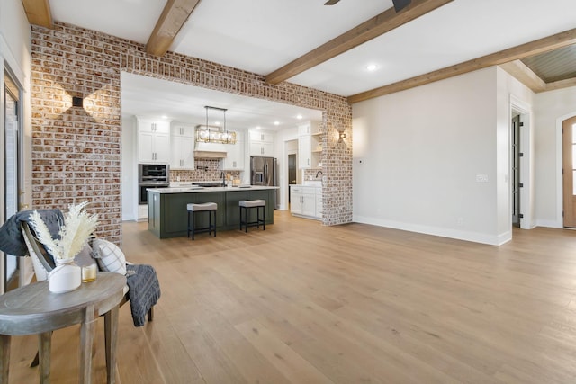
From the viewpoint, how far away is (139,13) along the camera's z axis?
3320 millimetres

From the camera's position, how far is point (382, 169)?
648cm

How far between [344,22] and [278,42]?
992 millimetres

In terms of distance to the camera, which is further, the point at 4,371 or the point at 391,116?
the point at 391,116

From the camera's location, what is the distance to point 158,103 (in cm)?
636

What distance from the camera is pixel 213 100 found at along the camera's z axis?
20.1ft

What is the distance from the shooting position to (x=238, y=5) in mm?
3186

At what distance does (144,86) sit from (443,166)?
19.0ft

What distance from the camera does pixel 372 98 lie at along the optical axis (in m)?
6.58

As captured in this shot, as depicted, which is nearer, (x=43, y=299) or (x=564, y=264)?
(x=43, y=299)

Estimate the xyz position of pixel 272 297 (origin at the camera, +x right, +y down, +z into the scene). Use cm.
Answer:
(-15, 103, 277)

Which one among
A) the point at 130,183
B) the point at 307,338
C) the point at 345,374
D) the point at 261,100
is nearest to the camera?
the point at 345,374

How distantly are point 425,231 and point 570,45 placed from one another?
11.8ft

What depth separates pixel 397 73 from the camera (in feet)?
17.2

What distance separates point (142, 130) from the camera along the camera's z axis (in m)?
7.56

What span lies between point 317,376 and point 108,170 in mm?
3641

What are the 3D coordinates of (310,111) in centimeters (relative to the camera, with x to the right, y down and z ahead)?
(55, -202, 704)

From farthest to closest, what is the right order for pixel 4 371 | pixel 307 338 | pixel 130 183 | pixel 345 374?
1. pixel 130 183
2. pixel 307 338
3. pixel 345 374
4. pixel 4 371

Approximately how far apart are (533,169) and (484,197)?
2677 mm

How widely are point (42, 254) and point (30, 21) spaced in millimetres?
3225

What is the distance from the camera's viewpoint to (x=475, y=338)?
2029 millimetres

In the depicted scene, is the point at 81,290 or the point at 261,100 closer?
the point at 81,290

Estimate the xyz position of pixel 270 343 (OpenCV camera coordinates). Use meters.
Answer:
(-0.12, 1.07, 1.99)
